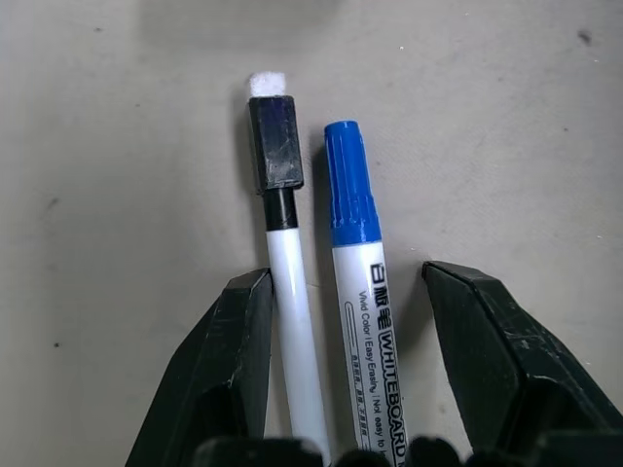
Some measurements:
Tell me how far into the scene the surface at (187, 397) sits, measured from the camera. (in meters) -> Approximately 0.062 meters.
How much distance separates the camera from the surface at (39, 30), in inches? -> I'd say 4.5 inches.
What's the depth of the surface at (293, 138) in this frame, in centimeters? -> 10.0 centimeters or so.
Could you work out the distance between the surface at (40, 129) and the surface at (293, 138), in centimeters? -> About 7.9 centimeters, straight-line.
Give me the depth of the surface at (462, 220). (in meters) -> It's roughly 0.113 meters from the lens.
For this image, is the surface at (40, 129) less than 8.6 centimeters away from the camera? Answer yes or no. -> No
